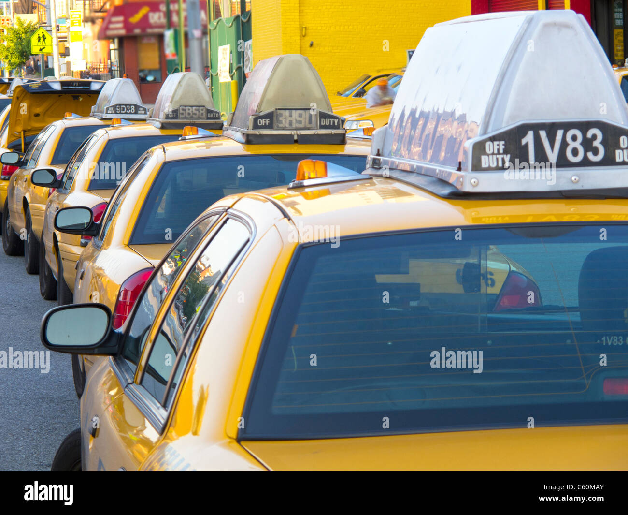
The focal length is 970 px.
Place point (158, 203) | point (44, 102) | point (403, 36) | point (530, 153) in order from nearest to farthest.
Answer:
1. point (530, 153)
2. point (158, 203)
3. point (44, 102)
4. point (403, 36)

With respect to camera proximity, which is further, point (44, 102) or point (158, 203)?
point (44, 102)

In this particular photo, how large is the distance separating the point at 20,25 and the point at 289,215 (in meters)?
56.0

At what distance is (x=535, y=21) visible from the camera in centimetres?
257

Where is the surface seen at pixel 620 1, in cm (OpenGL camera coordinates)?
(590, 493, -1862)

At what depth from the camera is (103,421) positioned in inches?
112

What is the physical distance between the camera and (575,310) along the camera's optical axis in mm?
2496

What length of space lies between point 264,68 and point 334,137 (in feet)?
3.30

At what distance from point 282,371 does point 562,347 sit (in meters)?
0.70

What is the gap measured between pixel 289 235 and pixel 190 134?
440cm

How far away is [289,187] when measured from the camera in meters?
2.85

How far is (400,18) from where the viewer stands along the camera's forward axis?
79.6ft

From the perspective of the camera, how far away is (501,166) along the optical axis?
2.47m

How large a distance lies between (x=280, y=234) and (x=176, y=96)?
6.42 meters

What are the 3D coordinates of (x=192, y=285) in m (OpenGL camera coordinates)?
(-0.35, -0.08, -2.77)

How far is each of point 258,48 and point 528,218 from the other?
24640mm

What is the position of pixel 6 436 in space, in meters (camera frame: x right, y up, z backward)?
(-1.78, -1.03, -5.59)

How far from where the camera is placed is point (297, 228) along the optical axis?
2.31 metres

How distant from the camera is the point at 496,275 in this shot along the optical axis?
2.62 meters

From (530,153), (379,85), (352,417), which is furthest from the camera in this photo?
(379,85)

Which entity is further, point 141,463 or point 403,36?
point 403,36

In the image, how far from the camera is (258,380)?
2.06 metres

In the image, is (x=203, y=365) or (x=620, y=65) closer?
(x=203, y=365)
